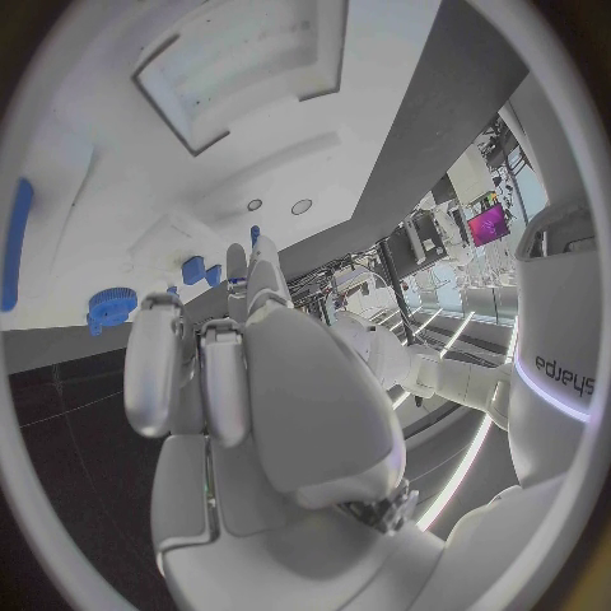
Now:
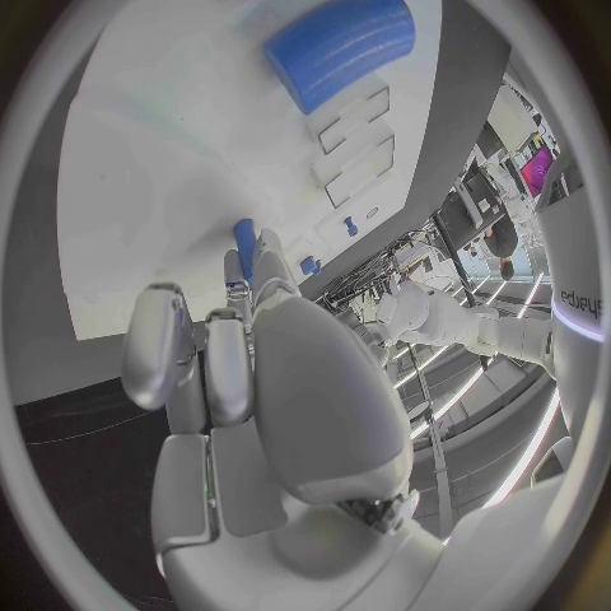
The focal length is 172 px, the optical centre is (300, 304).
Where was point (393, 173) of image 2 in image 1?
[345, 145]
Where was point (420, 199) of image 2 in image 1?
[373, 214]
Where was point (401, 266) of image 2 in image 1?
[340, 288]
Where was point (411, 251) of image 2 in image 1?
[352, 274]
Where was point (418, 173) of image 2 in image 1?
[380, 171]
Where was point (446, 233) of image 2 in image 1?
[391, 263]
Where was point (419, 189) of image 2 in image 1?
[375, 198]
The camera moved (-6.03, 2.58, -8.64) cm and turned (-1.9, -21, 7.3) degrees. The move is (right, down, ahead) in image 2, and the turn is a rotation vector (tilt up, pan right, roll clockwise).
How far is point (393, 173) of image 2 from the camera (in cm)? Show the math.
In image 1: (345, 145)
Lens distortion: too large to triangulate
Estimated depth ≈ 17.1 cm
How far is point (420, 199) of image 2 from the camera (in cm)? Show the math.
In image 1: (373, 214)
Lens distortion: too large to triangulate
Estimated depth ≈ 30.3 cm
